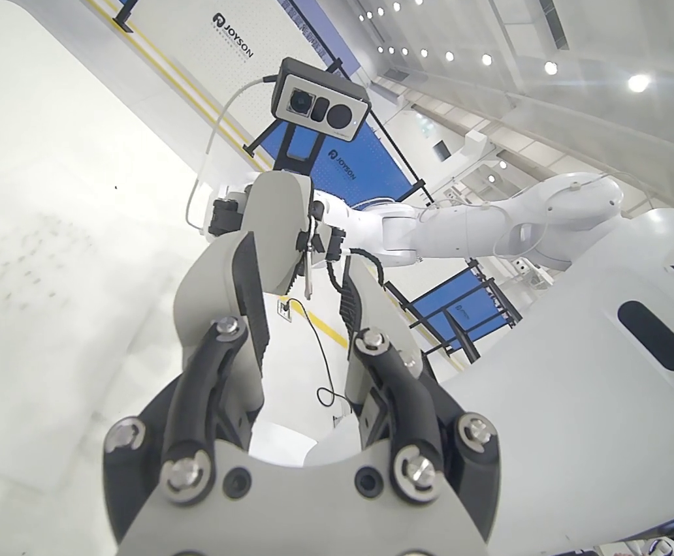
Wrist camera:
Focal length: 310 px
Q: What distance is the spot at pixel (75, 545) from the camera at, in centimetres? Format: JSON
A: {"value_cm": 19.1}
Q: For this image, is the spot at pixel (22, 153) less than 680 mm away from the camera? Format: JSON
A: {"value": true}
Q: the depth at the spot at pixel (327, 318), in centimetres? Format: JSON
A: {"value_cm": 252.7}
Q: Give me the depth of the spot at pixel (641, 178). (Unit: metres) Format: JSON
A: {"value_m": 5.019}
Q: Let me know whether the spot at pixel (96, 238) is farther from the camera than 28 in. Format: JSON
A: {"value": false}
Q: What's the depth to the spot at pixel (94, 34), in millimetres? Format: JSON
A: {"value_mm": 1835}
